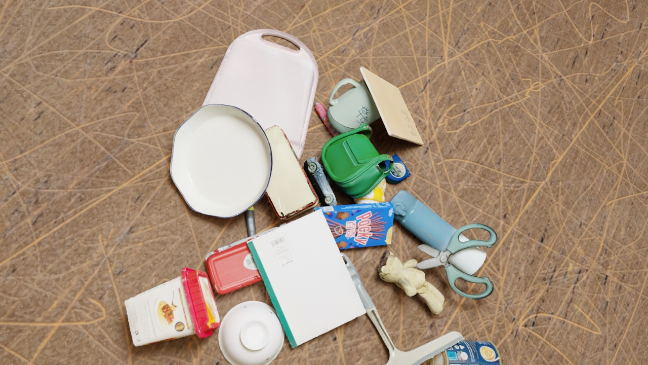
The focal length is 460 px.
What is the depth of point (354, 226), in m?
0.89
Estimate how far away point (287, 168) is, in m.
0.85
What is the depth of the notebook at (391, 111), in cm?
96.3
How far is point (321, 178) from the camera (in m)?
0.91
